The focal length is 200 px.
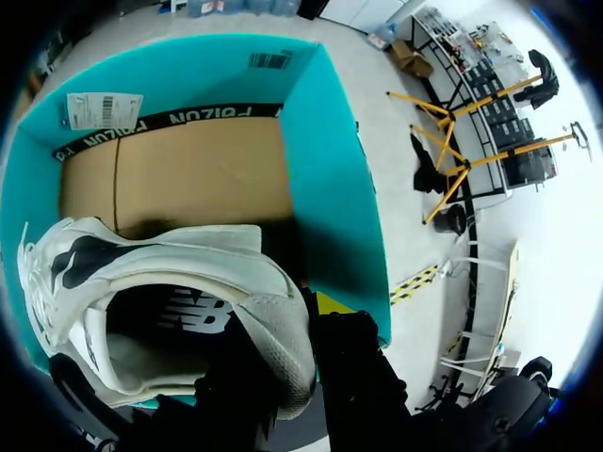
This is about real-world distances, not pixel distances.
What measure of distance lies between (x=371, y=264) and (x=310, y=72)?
0.197m

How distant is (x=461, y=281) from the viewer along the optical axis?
5.843ft

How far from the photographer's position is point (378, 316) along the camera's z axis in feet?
0.462

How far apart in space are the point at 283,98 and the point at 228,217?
6.74 inches

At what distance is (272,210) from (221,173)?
8.3 cm

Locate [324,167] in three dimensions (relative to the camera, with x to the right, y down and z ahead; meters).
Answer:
(0.020, -0.053, 0.185)

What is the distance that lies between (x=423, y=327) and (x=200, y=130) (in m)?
2.133

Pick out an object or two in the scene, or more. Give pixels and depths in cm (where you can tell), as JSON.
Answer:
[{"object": "teal box", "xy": [320, 141], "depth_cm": 18.0}, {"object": "shoe", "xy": [152, 255]}]

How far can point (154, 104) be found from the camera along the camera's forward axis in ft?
0.509

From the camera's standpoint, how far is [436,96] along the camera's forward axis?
190.5 centimetres

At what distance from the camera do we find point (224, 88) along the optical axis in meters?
0.179

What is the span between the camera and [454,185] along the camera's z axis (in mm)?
1350

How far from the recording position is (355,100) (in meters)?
1.380

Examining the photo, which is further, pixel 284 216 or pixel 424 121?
pixel 424 121

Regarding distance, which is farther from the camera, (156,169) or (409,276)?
(409,276)

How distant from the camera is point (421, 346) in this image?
1465 mm

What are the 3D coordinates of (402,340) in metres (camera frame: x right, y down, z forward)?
(0.871, 1.034, 1.361)
